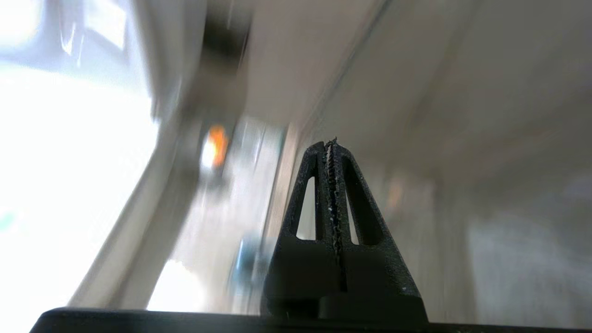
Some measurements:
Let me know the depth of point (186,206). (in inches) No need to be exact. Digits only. 32
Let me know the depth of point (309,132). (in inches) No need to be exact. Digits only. 38
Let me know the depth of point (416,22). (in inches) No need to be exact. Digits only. 24
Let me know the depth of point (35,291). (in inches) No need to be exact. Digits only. 17
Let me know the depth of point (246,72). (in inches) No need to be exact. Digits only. 31
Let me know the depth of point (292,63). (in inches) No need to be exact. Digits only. 29
